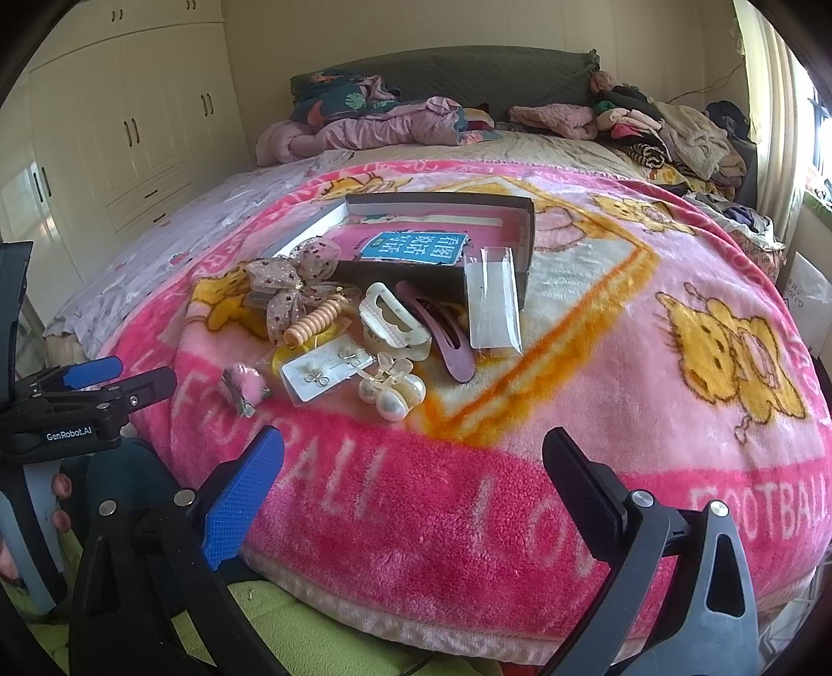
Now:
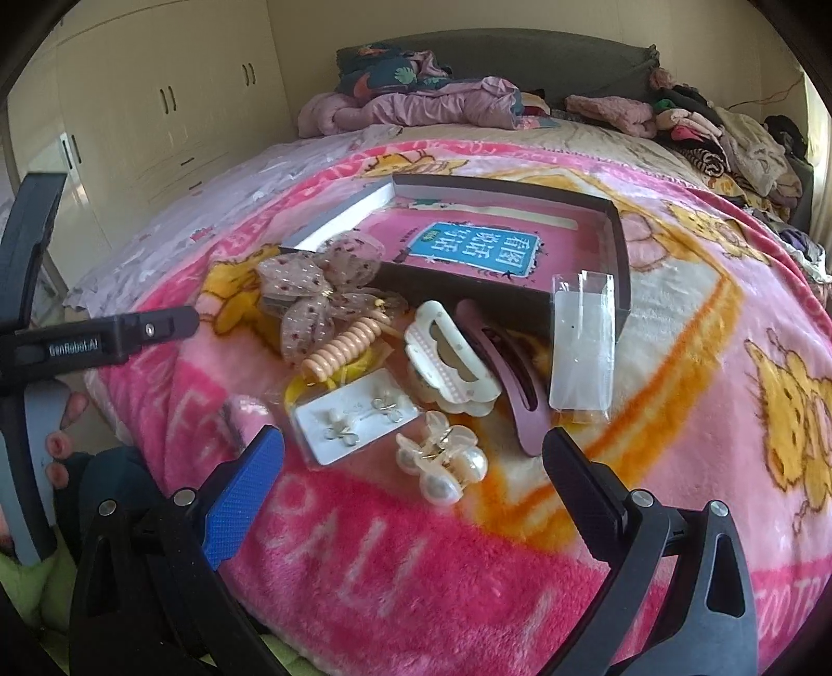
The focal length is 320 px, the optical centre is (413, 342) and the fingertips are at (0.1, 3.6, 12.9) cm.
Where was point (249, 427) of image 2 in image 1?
[246, 383]
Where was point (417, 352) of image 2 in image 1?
[368, 317]
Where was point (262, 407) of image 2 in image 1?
[255, 371]
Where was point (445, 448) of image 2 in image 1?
[391, 374]
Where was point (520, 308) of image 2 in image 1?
[444, 282]
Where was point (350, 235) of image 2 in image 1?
[314, 241]
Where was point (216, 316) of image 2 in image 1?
[207, 317]
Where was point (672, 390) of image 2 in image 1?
[578, 330]
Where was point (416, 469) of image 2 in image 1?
[373, 395]
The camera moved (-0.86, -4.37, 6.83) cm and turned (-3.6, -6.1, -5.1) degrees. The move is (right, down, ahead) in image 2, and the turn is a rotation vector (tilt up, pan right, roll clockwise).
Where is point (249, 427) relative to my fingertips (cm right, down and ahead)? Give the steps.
In image 1: (246, 383)
Lens distortion: too large to triangulate
Depth by eye ≈ 16.8 cm
Right of the camera ≈ -9.8 cm
Down from the camera ≈ 5.1 cm
From the fingertips = (right, down, depth) - fingertips = (-9.8, 5.1, 16.8) - (0.1, 3.6, 12.9) = (-9.9, 1.5, 3.9) cm
Between the fingers? no
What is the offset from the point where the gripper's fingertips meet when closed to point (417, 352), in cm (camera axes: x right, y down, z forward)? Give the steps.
In image 1: (368, 317)
Lens distortion: small
With the camera's turn undone = (368, 317) rotated by (3.6, 6.1, 5.1) degrees = (405, 295)
Shift in y = 295 - 352 = -57 px
Pixels from centre = 295 - 342 = -47 px
Depth = (focal length × move down - pixels from centre × move ahead) / shift = (320 × (-4.37) - (-47) × 6.83) / (-57) = (-1398.4 - (-321.01)) / (-57) = -1077.39 / (-57) = 18.9 cm
Right of the camera = (x - centre x) × depth / focal length = (417 - 413) × 18.9 / 320 = 0.2 cm
Down from the camera = (y - centre y) × depth / focal length = (352 - 342) × 18.9 / 320 = 0.6 cm
From the fingertips = (right, down, depth) - fingertips = (0.2, 0.6, 18.9) - (0.1, 3.6, 12.9) = (0.1, -3.0, 6.0) cm
Between the fingers? no
